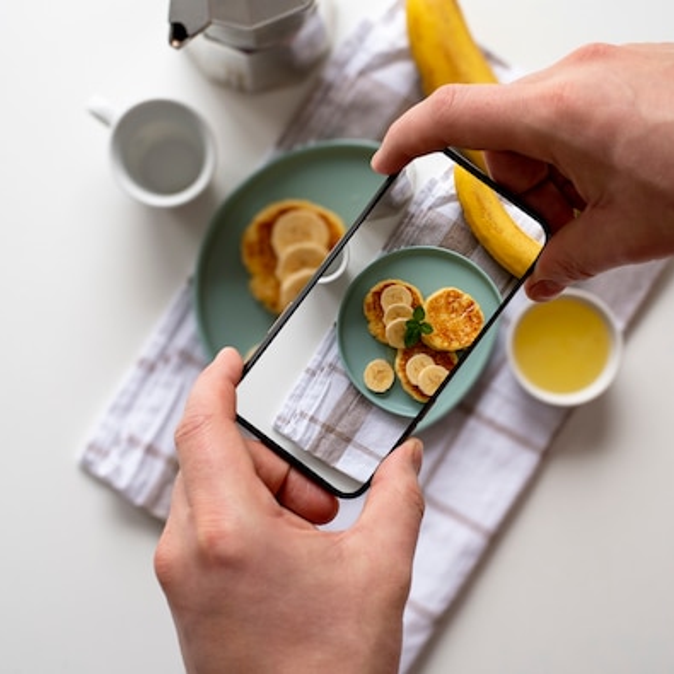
Prompt: What distance separates the pancake at (280, 241) from the camera? Measure in cm. Round it.
Response: Roughly 89 cm from the viewpoint.

Prompt: Give me the range from the camera to the white bowl at (565, 348). Measure in cm. Round it.
Response: The white bowl at (565, 348) sits about 90 cm away.

Prompt: Is the camera more than 50 cm away from the white mug at (159, 151)?
Response: yes

Prompt: Does the camera see the point at (222, 522) from a shorter distance than the teal plate at (234, 215)?
Response: yes

Prompt: is the point at (261, 11) closer than 50 cm to the camera
Response: no

Prompt: Say which is nearer to the lens: the point at (442, 345) or the point at (40, 77).
Response: It looks like the point at (442, 345) is nearer.

Prompt: Could you work out the distance between the pancake at (280, 241) and the teal plate at (234, 215)? Measure in cm. Round it.
Response: About 4 cm apart.

Prompt: Checking: how far is the white bowl at (565, 348) from the white mug at (159, 151)? Measure in cm. Round it.
Response: 35 cm

